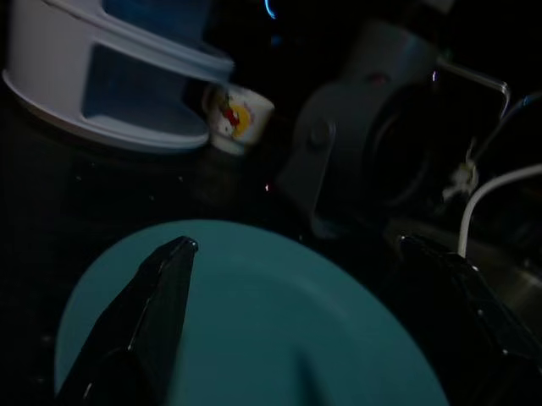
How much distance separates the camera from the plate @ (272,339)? That's 0.218 meters.
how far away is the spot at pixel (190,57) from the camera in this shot Roughly 0.359 meters.
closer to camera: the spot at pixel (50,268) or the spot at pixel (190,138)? The spot at pixel (50,268) is the nearer one.
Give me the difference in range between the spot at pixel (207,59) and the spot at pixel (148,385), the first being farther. Just about 0.310 meters.
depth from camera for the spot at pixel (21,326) Roughly 0.162 meters from the viewpoint.
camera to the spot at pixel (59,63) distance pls The camera is 0.335 meters from the spot at pixel (59,63).
